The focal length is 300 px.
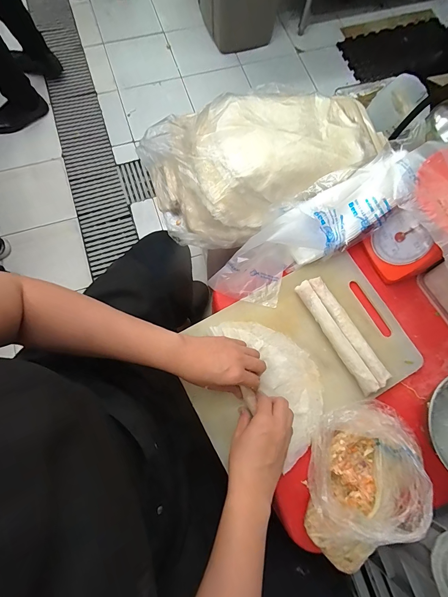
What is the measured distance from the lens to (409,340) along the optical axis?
558 millimetres

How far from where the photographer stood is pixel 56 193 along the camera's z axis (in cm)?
126.9

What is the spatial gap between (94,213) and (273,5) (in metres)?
1.23

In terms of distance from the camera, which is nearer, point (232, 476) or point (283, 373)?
point (232, 476)

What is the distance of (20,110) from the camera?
1.34 m

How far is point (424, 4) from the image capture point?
1.68m

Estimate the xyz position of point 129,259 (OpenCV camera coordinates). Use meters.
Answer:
(-0.187, -0.078, 0.604)

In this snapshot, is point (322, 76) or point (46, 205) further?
point (322, 76)

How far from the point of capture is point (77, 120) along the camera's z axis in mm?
1393

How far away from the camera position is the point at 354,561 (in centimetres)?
42.4

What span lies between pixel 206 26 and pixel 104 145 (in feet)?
2.71

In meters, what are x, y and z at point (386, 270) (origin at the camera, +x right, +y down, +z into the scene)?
(0.311, -0.054, 0.580)

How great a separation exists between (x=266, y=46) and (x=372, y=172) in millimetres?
1412

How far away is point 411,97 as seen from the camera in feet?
2.90

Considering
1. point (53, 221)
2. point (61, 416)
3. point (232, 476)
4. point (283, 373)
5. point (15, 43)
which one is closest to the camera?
point (61, 416)

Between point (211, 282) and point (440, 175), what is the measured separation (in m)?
0.41

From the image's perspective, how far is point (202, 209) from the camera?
575mm

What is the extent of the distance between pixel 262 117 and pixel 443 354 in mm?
551

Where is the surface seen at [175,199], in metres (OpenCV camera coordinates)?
(-0.098, -0.201, 0.615)

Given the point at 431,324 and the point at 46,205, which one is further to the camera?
the point at 46,205

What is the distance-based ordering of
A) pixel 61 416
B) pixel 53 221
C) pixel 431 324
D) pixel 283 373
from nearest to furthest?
pixel 61 416 → pixel 283 373 → pixel 431 324 → pixel 53 221

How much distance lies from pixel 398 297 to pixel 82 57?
184.3 cm

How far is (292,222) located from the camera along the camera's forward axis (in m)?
0.53
